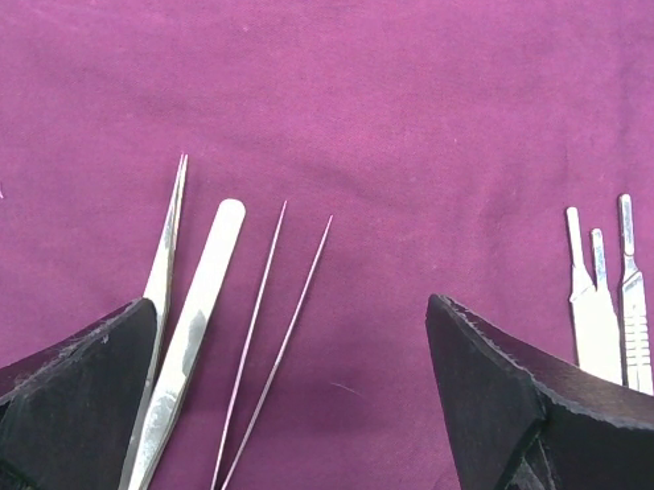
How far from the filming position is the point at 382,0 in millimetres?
187

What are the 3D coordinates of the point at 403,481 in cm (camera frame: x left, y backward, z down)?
(-2.8, -19.0, 8.6)

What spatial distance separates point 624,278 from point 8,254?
225 millimetres

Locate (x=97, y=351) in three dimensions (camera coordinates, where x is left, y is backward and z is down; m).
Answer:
(0.047, -0.106, 0.022)

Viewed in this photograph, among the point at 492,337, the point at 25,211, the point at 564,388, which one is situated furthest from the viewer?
the point at 25,211

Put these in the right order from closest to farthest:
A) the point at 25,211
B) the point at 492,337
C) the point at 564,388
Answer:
the point at 564,388 < the point at 492,337 < the point at 25,211

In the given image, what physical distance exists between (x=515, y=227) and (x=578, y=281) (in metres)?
0.031

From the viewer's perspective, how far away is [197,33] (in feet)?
0.596

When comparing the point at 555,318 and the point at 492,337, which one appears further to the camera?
the point at 555,318

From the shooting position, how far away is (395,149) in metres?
0.188

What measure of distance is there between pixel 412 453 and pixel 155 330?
0.104 meters

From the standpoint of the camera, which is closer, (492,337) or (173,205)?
(492,337)

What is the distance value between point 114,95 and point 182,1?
42 mm

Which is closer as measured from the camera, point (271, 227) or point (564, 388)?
point (564, 388)

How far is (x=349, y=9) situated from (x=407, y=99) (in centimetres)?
4.0

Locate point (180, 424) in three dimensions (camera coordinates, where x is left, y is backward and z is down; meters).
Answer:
(0.052, -0.183, 0.063)

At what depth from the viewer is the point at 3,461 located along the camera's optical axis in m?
0.074

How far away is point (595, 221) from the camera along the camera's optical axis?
19.4 cm

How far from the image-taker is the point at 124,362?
0.122 meters

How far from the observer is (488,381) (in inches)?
3.93

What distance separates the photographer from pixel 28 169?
7.00 inches

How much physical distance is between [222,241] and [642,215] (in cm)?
15.8

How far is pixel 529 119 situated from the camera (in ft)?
0.630
